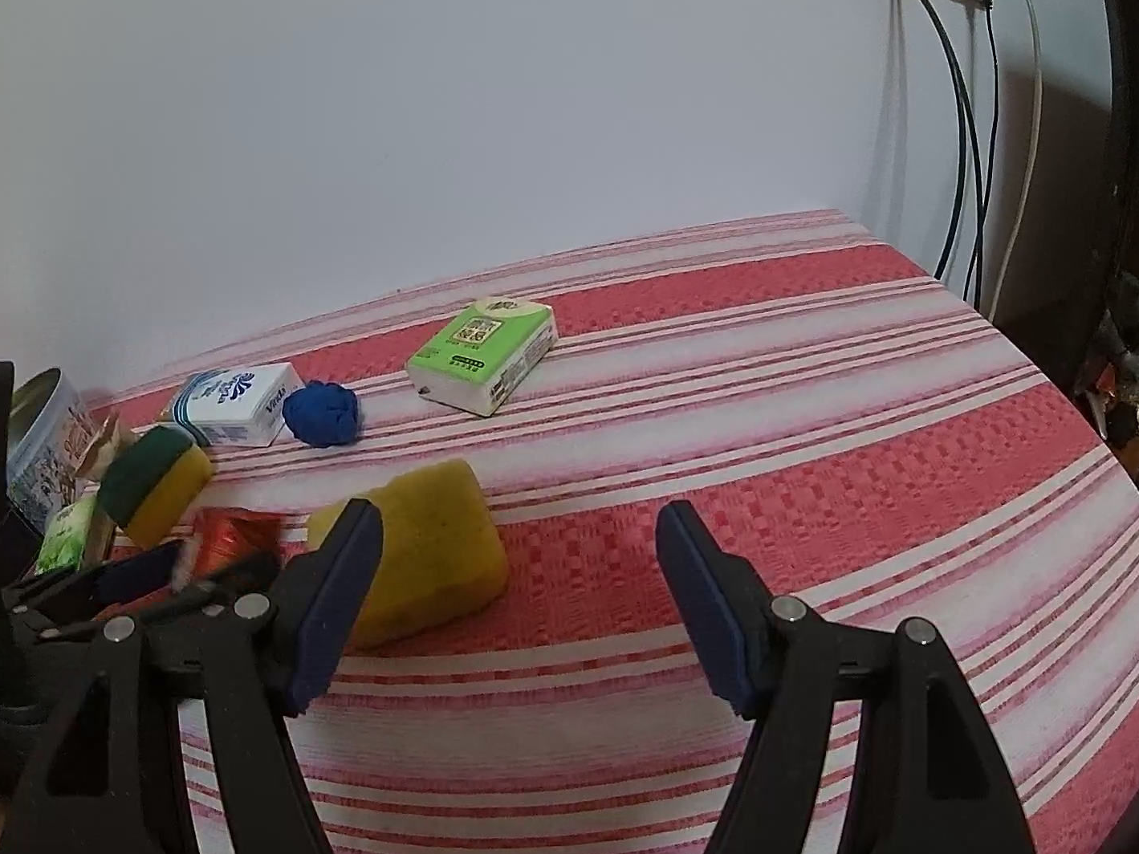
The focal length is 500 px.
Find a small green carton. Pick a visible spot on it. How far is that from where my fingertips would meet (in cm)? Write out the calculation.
Where the fingertips would meet: pixel (518, 516), depth: about 12.9 cm
Small green carton: pixel (473, 363), depth: about 24.0 cm
Ahead = object depth - fingertip depth = 24.0 - 12.9 = 11.1 cm
Right of the fingertips: about -2.1 cm
Down from the fingertips: about -4.5 cm
Distance = sqrt(ahead^2 + right^2 + down^2) = sqrt(11.1^2 + (-2.1)^2 + (-4.5)^2) = 12.2 cm
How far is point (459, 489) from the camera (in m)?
0.176
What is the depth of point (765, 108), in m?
0.309
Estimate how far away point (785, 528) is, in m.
0.158
